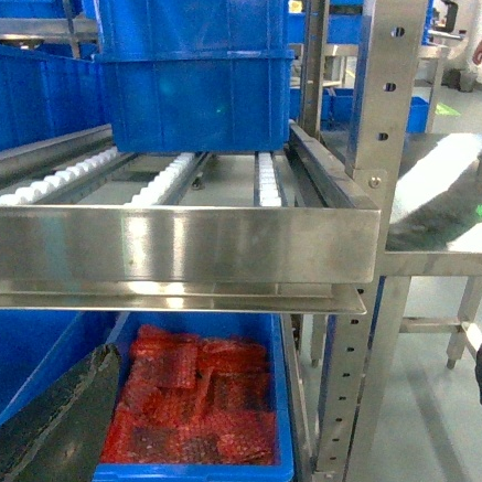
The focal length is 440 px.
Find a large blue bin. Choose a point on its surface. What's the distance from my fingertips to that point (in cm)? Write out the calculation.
Where the fingertips would meet: pixel (296, 362), depth ≈ 10.1 cm
Large blue bin: pixel (146, 24), depth ≈ 74.3 cm
Forward = object depth − fingertip depth = 74.3 − 10.1 = 64.2 cm
Right of the fingertips ≈ -19.6 cm
Down from the fingertips ≈ -42.3 cm
Straight-line distance = √(forward² + right² + down²) = √(64.2² + (-19.6)² + (-42.3)²) = 79.3 cm
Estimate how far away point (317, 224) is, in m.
0.37
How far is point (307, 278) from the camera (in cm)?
38.9
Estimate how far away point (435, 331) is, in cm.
140.8
